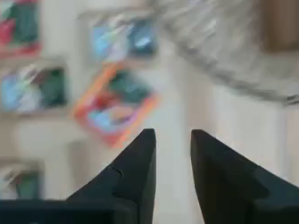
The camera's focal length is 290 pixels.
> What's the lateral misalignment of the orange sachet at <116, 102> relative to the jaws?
About 0.042 m left, I think.
